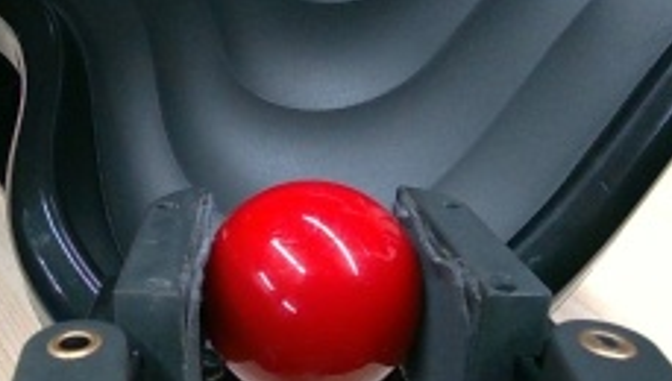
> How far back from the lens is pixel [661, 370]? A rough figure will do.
7 cm or so.
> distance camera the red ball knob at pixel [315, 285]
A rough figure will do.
The depth is 8 cm.
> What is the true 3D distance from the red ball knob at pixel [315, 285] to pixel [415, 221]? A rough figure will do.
Looks like 2 cm.
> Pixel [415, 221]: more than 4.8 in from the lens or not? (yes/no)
No.
